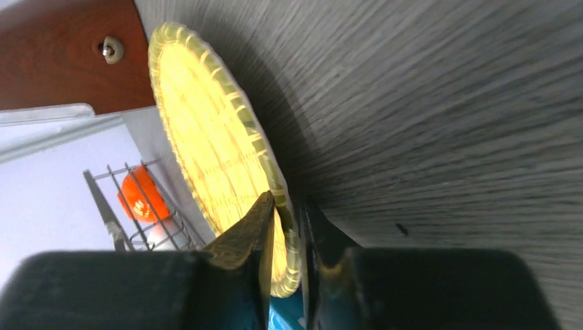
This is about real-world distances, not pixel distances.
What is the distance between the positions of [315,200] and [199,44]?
0.093 meters

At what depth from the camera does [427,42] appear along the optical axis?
0.241 feet

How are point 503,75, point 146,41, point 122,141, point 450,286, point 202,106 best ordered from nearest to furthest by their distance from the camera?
point 450,286 < point 503,75 < point 202,106 < point 146,41 < point 122,141

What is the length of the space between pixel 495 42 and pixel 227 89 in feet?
0.317

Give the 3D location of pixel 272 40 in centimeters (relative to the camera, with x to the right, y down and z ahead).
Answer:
(-0.9, -5.2, 12.4)

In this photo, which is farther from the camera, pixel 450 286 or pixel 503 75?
pixel 503 75

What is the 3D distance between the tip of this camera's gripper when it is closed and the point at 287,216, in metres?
0.022

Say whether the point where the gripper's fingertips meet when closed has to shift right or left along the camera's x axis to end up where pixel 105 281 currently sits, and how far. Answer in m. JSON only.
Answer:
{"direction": "left", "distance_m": 0.017}

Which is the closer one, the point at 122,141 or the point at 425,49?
the point at 425,49

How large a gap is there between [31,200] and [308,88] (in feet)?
2.897

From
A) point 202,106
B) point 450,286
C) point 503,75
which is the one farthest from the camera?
point 202,106

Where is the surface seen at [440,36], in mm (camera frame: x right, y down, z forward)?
(35, -31, 70)

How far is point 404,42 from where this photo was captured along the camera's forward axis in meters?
0.078

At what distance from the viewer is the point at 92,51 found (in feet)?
0.814

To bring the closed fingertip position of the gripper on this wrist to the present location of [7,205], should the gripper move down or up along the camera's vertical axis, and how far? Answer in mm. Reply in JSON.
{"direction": "down", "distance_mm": 75}

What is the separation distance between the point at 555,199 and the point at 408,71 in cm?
4.5

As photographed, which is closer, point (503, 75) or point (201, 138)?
point (503, 75)

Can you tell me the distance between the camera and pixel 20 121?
0.828ft

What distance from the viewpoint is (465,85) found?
0.231 feet

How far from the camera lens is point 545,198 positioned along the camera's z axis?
0.067 m

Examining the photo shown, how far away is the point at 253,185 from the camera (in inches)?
6.63

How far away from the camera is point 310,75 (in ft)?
0.373

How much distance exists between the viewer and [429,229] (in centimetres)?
9.8

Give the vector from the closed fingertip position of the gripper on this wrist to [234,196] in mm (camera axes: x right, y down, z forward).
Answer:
(-37, 4, 52)

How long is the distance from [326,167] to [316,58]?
1.81 inches

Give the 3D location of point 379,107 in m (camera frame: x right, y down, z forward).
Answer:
(0.027, -0.018, 0.093)

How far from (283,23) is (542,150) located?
0.092m
